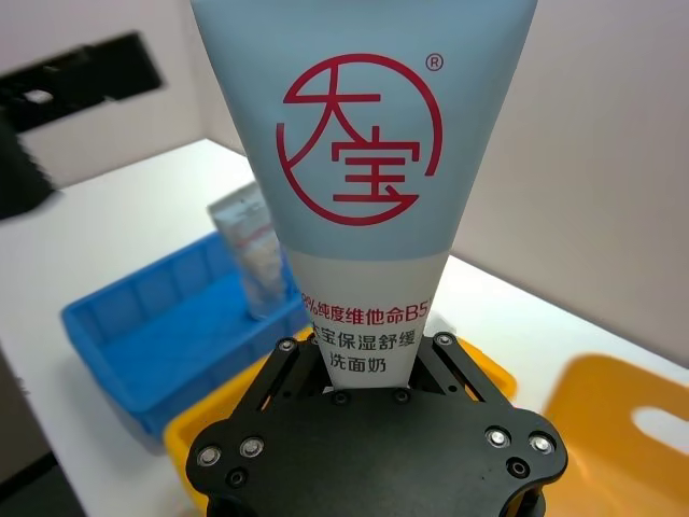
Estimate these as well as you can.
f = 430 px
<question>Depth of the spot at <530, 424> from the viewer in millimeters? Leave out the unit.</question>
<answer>111</answer>
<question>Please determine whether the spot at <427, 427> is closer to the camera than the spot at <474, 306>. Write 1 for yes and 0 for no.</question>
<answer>1</answer>
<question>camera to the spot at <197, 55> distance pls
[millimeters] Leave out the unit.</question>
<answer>835</answer>
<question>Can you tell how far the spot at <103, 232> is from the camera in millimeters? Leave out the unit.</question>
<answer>672</answer>
